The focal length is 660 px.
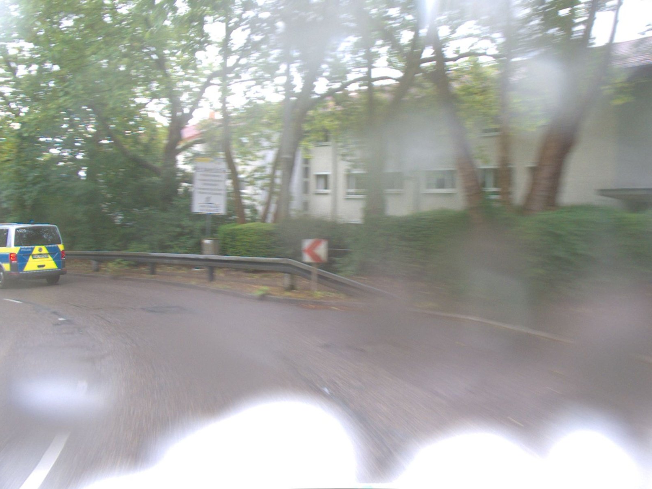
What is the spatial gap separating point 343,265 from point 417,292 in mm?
4258

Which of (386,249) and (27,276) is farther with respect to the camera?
(27,276)

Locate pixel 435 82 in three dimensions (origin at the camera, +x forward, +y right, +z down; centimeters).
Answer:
(1297, 217, -306)

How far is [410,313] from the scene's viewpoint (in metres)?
12.1

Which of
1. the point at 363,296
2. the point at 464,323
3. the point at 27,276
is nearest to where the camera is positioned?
the point at 464,323

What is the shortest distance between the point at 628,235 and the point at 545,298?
184 centimetres

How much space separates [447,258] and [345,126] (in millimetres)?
15646

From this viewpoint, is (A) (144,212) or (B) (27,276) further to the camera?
(A) (144,212)

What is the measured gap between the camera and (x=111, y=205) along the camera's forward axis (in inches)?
1102

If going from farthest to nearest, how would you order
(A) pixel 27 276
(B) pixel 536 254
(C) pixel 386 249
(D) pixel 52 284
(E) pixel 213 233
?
1. (E) pixel 213 233
2. (D) pixel 52 284
3. (A) pixel 27 276
4. (C) pixel 386 249
5. (B) pixel 536 254

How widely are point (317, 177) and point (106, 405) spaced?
32.8m

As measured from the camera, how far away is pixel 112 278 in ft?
75.8

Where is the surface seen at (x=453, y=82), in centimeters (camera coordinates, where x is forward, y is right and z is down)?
(1300, 253, -307)

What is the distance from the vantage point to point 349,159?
30101 mm

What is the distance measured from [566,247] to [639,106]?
49.3 feet

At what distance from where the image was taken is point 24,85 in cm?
2462

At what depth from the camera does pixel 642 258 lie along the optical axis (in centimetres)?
1207

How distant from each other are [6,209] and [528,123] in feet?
82.1

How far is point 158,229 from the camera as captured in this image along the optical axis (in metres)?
26.0

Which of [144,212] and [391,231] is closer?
[391,231]

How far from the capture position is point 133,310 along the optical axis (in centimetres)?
1431

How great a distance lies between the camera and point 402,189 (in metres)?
33.3

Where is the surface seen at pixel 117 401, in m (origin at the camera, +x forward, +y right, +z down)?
(6.50, -2.04, 1.47)
